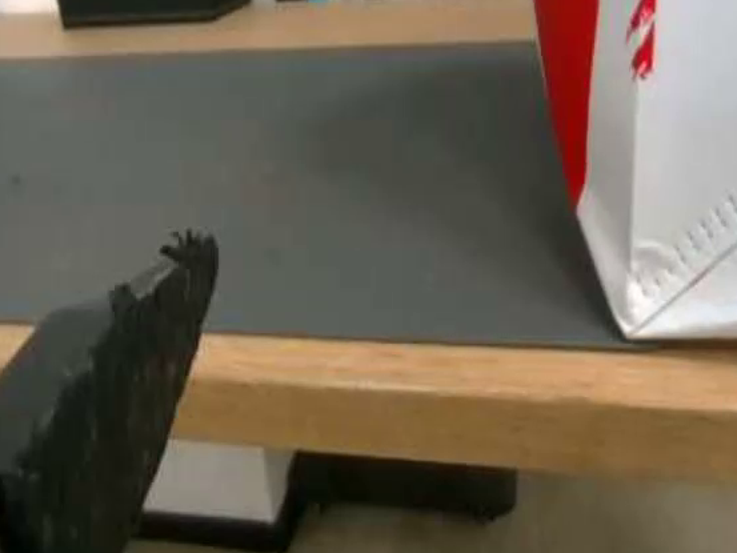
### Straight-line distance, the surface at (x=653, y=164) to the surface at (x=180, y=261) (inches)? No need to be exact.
About 7 in

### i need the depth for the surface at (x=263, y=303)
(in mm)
About 293 mm

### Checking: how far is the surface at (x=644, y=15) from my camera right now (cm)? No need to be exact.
About 20 cm

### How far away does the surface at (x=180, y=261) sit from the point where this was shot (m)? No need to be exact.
About 0.12 m

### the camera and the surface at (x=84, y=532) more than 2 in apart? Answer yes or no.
Yes

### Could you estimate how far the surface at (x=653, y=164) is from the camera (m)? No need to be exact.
About 0.22 m

